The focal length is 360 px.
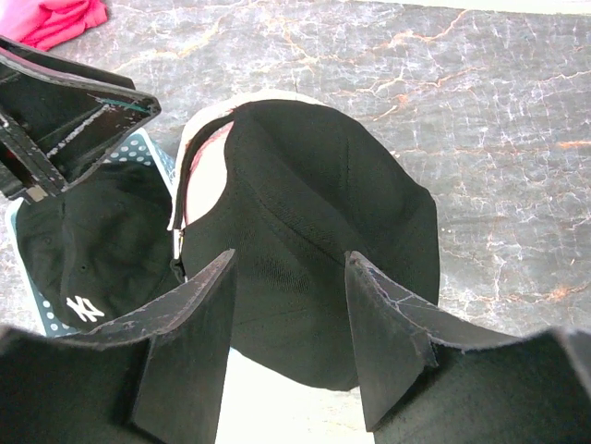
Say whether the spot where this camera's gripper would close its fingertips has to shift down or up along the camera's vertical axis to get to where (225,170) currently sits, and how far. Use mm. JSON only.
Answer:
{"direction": "up", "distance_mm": 45}

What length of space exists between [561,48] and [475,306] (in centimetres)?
32.6

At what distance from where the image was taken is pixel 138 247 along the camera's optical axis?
374 mm

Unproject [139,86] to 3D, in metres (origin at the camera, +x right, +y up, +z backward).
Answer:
(-0.233, 0.205, -0.537)

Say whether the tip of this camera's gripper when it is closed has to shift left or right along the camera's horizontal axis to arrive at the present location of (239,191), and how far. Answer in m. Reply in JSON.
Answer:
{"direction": "left", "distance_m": 0.028}

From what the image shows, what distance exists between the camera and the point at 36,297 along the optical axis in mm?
415

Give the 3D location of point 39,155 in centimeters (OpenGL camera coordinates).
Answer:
(-13.5, 3.5, -18.7)

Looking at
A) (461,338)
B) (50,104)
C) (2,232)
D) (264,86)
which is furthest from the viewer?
(2,232)

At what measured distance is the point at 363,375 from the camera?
0.356 ft

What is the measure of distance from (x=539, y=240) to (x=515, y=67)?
211 mm

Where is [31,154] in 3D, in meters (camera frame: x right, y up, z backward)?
(-0.136, 0.036, -0.184)

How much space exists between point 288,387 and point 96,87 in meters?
0.360

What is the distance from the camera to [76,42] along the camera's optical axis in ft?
1.892

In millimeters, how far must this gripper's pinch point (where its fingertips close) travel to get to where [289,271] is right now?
34

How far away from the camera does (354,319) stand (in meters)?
0.123

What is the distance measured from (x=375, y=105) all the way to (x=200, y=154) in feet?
0.999

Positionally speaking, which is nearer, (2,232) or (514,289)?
(514,289)

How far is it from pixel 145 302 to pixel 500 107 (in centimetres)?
46.6

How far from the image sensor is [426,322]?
0.079 meters

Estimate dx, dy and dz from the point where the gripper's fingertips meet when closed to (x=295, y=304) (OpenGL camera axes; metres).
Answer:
(0.002, -0.025, -0.037)

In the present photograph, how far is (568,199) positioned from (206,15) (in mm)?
540

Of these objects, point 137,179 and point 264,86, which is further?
point 264,86

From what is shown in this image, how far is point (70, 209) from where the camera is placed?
0.347 meters

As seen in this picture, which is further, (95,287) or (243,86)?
(243,86)

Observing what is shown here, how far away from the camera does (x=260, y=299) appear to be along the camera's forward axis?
19.1 centimetres

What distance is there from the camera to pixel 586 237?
38.7 cm

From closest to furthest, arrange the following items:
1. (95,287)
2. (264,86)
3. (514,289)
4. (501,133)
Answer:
1. (95,287)
2. (514,289)
3. (501,133)
4. (264,86)
